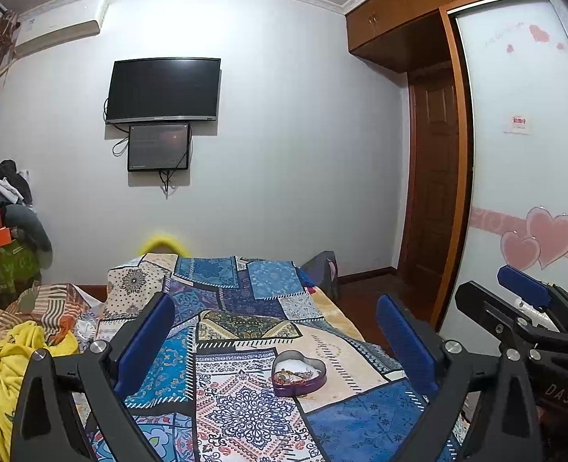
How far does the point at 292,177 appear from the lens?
68.09 inches

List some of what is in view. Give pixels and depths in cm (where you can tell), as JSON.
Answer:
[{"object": "wardrobe door", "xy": [524, 166]}, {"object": "patchwork bedspread", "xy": [251, 419], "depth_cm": 30.3}, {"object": "purple heart-shaped tin", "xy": [299, 373], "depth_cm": 39.6}]

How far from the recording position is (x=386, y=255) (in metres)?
2.31

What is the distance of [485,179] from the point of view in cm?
89.7

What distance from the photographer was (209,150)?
147.3cm

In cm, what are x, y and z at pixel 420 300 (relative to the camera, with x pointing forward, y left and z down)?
(181.1, -116.4, 59.4)

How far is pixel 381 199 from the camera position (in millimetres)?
2102

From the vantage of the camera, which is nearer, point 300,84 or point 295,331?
point 295,331

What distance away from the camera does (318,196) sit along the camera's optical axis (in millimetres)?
1845

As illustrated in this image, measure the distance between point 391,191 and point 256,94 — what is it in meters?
1.46

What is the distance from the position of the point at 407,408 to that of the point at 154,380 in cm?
44.0

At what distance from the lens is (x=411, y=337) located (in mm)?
88

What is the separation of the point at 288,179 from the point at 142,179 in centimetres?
99.7

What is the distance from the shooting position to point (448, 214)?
1.67m

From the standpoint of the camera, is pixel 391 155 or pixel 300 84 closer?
pixel 300 84

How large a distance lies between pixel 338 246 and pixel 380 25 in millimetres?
1830

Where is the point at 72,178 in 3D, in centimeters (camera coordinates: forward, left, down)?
(114.6, 137.5, -33.2)

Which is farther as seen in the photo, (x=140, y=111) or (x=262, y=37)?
(x=262, y=37)
